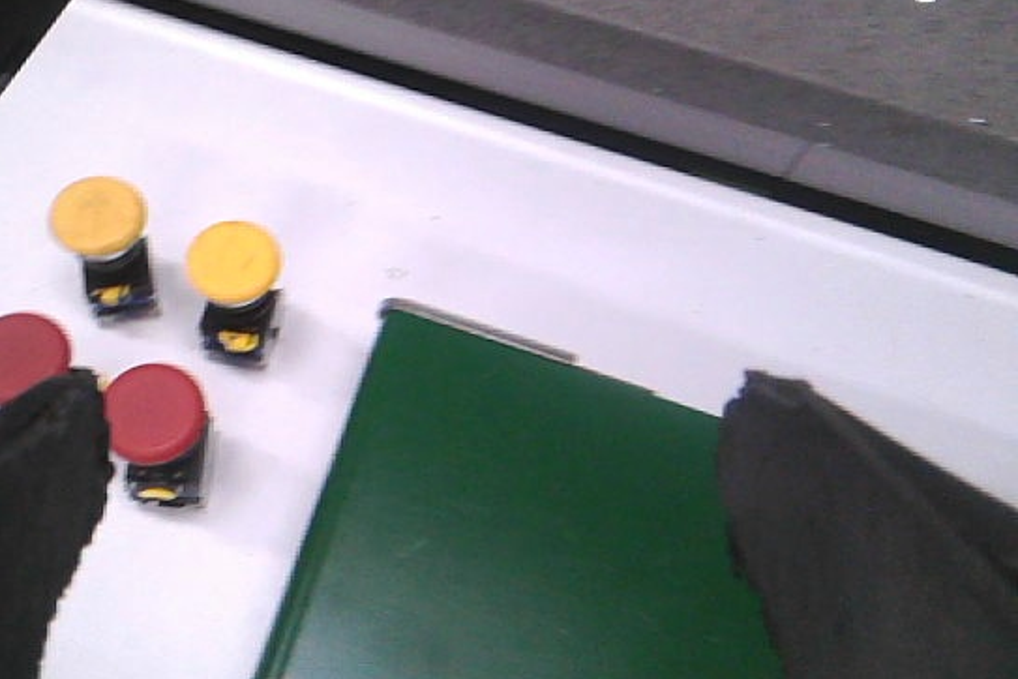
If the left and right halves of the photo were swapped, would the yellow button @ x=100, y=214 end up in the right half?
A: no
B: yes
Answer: B
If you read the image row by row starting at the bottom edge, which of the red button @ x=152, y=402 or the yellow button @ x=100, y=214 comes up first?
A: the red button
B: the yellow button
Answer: A
